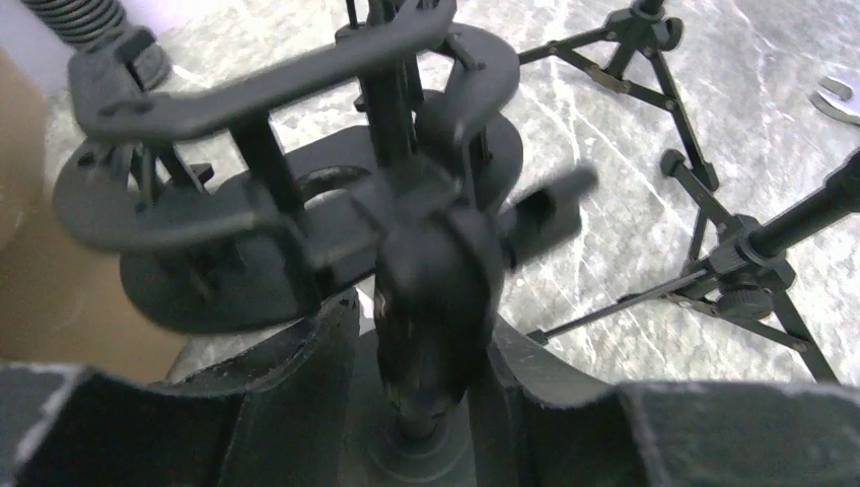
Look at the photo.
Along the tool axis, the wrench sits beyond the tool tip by 9 inches.
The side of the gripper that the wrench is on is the right.
